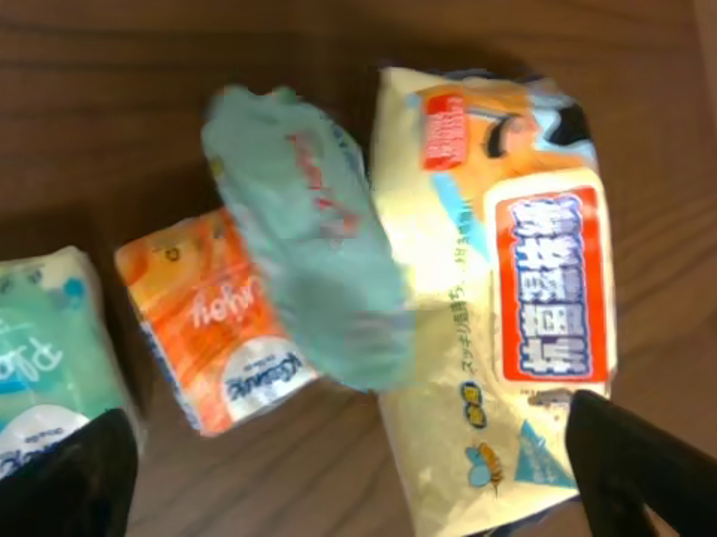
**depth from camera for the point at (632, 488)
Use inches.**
3.1

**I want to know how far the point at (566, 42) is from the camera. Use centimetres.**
28.4

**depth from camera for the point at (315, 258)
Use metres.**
0.167

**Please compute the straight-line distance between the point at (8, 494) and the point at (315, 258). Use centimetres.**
11.5

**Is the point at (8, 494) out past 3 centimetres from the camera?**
yes

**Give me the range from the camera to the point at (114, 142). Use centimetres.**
18.1

